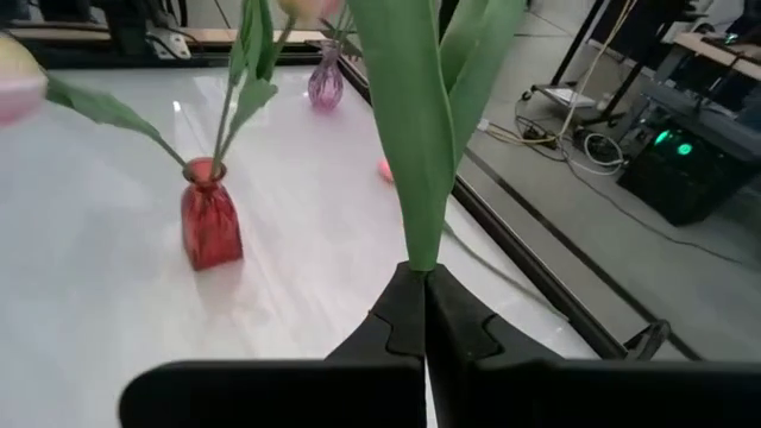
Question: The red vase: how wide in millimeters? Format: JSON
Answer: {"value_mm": 49}

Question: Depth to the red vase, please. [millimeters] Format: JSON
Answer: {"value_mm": 377}

